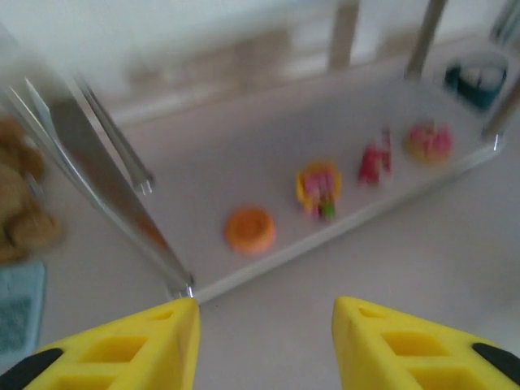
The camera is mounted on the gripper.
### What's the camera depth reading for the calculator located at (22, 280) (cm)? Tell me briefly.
About 41.0 cm from the camera.

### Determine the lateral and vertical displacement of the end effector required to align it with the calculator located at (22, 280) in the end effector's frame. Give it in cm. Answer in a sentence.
To center the calculator located at (22, 280) on the tool axis, the gripper moves 31.2 cm to the left and 20.6 cm down.

